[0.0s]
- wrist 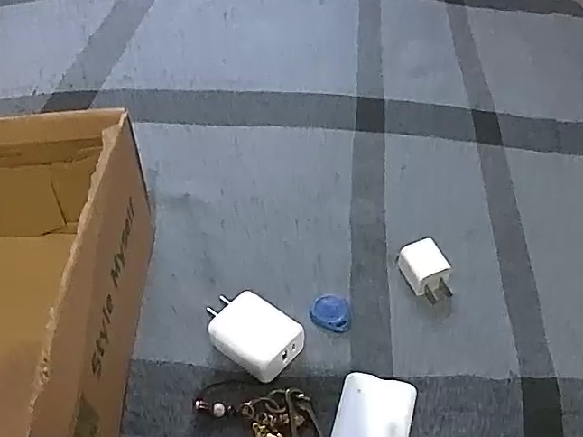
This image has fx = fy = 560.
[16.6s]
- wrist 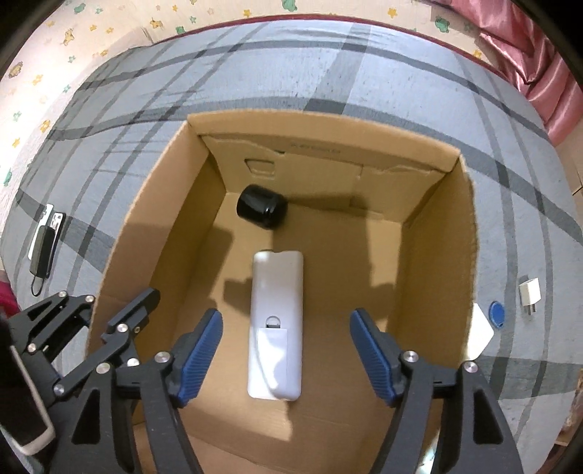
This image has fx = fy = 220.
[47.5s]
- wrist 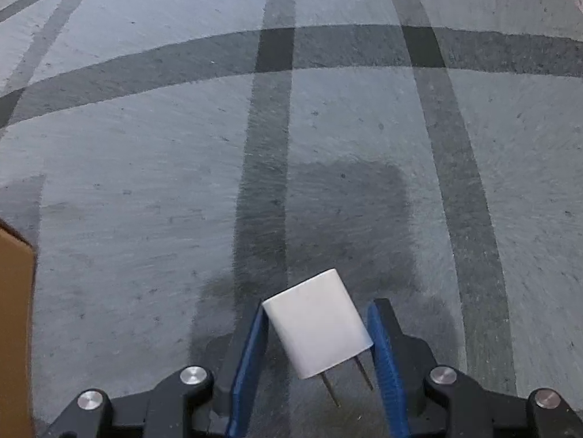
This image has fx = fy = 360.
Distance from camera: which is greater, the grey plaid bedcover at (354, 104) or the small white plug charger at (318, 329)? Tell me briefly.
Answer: I'd go with the grey plaid bedcover.
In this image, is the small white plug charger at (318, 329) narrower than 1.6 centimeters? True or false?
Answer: False.
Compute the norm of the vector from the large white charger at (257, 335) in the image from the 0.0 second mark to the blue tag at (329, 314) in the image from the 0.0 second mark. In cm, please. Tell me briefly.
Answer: approx 5.6 centimeters
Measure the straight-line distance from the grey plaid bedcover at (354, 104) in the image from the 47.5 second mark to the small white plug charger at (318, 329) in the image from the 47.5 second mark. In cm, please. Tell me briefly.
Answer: The distance is about 16.2 centimeters.
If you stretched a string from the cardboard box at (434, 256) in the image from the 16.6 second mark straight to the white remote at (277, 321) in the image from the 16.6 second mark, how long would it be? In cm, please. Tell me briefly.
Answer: I'd say 13.5 centimeters.
